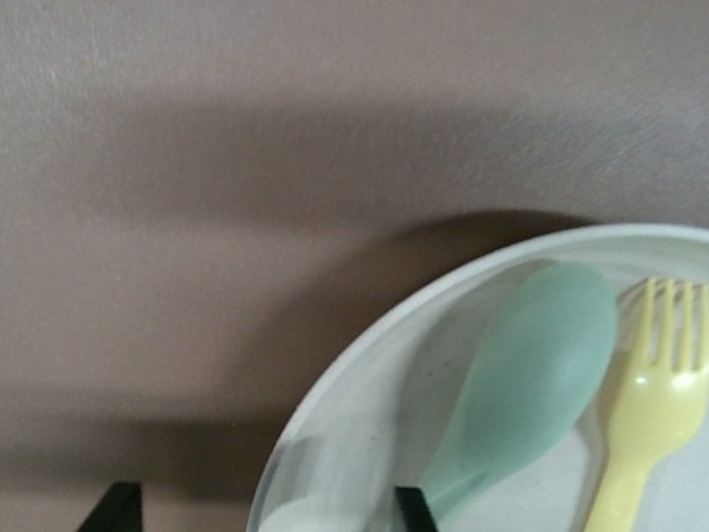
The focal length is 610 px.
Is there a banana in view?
No, there isn't.

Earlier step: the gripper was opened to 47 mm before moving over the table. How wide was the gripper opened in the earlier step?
47 mm

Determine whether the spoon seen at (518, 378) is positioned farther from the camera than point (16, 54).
Yes

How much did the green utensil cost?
I can't tell its price from a photo.

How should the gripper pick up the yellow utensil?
Grip it gently by the handle and lift it straight up so it doesn't knock what's beside it.

